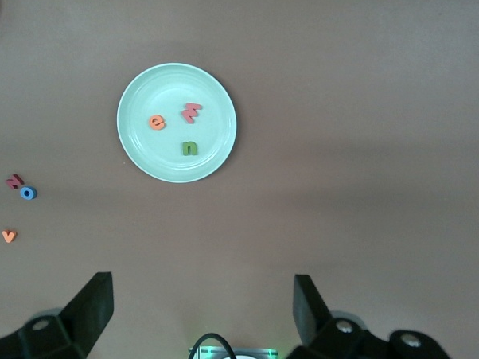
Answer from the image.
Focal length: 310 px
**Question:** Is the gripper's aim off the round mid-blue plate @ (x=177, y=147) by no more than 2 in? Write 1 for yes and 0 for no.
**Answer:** 0

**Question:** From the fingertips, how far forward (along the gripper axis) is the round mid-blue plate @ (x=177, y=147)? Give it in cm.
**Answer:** roughly 38.9 cm

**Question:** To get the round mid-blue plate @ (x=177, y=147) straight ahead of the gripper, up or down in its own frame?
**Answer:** up

